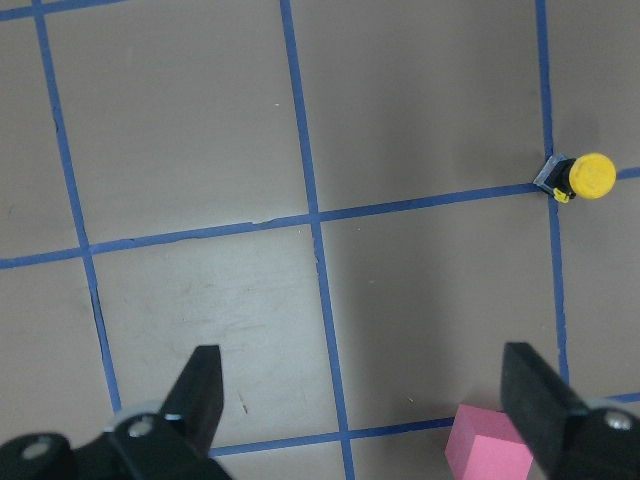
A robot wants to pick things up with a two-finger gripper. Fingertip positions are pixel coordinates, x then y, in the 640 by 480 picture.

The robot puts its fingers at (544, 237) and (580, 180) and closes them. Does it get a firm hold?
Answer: No

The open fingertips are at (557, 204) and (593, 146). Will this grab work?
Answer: Yes

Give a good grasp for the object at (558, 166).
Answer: [[572, 208], [577, 143]]

